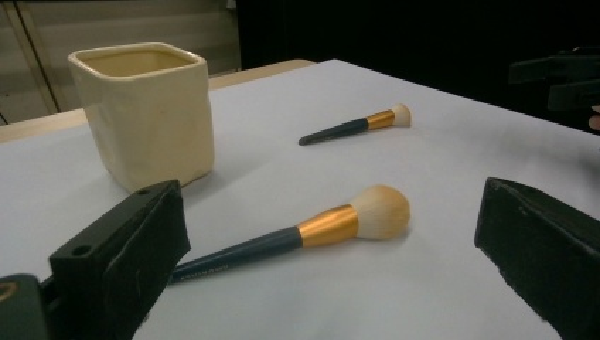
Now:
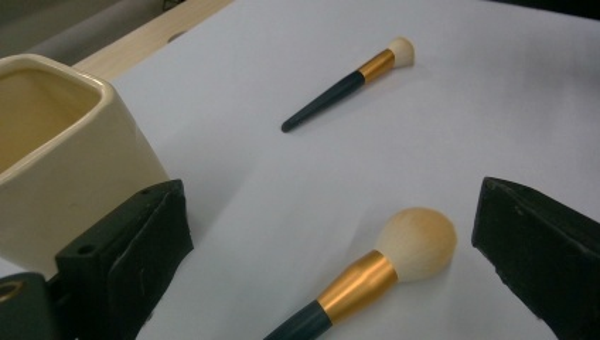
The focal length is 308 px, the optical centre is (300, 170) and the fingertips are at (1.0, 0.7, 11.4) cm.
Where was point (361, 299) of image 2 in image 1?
[328, 232]
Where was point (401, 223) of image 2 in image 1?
[370, 191]
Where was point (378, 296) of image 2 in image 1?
[342, 241]
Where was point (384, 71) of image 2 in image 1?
[385, 125]
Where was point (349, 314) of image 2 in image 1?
[317, 245]
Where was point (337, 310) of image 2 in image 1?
[308, 234]
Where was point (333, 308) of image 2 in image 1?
[306, 231]
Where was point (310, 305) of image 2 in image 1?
[289, 228]
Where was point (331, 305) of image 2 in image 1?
[305, 229]
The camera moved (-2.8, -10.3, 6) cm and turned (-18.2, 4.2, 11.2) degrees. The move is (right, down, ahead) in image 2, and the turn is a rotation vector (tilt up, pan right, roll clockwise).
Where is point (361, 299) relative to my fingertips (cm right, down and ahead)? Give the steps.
Match in image 1: (328, 232)
Lens distortion: small
With the camera's turn undone = (328, 232) rotated by (18.2, -4.2, -11.2) degrees = (307, 129)
Shift in y = 129 - 299 = -170 px
Pixels from centre = 129 - 170 = -41 px
Depth = (focal length * move down - pixels from centre * move ahead) / shift = (308 * (-10.3) - (-41) * 6) / (-170) = (-3172.4 - (-246)) / (-170) = -2926.4 / (-170) = 17.2 cm
Right of the camera = (x - centre x) * depth / focal length = (361 - 300) * 17.2 / 308 = 3.4 cm
Down from the camera = (y - centre y) * depth / focal length = (299 - 170) * 17.2 / 308 = 7.2 cm
From the fingertips = (right, down, depth) - fingertips = (3.4, 7.2, 17.2) - (1.0, 0.7, 11.4) = (2.4, 6.5, 5.8) cm
Between the fingers? no
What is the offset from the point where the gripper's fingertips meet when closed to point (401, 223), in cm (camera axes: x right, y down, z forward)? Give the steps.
Match in image 1: (370, 191)
Lens distortion: small
With the camera's turn undone = (370, 191) rotated by (18.2, -4.2, -11.2) degrees = (342, 80)
Shift in y = 80 - 223 = -143 px
Pixels from centre = 80 - 170 = -90 px
Depth = (focal length * move down - pixels from centre * move ahead) / shift = (308 * (-10.3) - (-90) * 6) / (-143) = (-3172.4 - (-540)) / (-143) = -2632.4 / (-143) = 18.4 cm
Right of the camera = (x - centre x) * depth / focal length = (401 - 300) * 18.4 / 308 = 6.0 cm
Down from the camera = (y - centre y) * depth / focal length = (223 - 170) * 18.4 / 308 = 3.2 cm
From the fingertips = (right, down, depth) - fingertips = (6.0, 3.2, 18.4) - (1.0, 0.7, 11.4) = (5.0, 2.5, 7.0) cm
Between the fingers? no
